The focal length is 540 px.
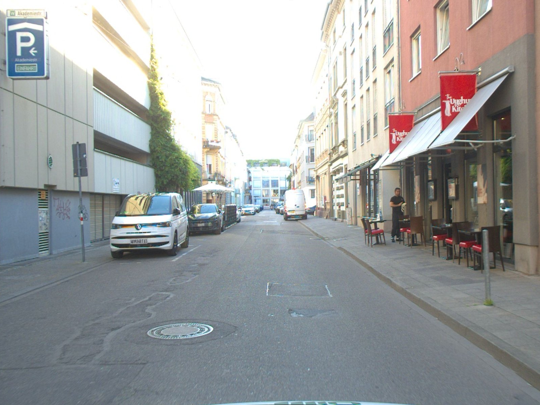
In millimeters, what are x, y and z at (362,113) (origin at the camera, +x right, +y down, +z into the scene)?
(4855, -4454, 28324)

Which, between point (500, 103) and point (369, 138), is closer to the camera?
point (500, 103)

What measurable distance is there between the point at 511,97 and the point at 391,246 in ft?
23.0

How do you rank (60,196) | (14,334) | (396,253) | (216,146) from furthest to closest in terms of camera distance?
(216,146), (60,196), (396,253), (14,334)

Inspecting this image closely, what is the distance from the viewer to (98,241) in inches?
933

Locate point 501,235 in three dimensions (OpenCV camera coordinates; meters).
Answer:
(5.01, 0.67, 11.66)

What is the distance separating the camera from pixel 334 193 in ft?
133

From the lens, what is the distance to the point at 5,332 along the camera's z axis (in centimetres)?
710

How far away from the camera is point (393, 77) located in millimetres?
21277

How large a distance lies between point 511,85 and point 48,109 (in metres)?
13.4

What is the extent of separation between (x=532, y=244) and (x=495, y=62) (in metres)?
3.79

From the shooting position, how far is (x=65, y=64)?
18.7 metres

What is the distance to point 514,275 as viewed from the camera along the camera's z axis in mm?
9806

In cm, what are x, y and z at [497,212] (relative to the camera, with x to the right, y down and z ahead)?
(489, 20, 1153)

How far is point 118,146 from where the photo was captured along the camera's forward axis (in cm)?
2839

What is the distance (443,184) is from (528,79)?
19.0 ft

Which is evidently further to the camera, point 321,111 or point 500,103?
point 321,111

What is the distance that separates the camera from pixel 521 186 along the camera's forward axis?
10116 millimetres

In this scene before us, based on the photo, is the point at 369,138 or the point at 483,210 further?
the point at 369,138

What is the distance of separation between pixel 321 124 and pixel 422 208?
33.5 metres

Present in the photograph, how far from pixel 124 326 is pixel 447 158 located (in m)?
10.7

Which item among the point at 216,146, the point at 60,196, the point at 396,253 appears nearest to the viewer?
the point at 396,253

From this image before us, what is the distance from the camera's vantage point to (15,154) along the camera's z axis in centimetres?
1493
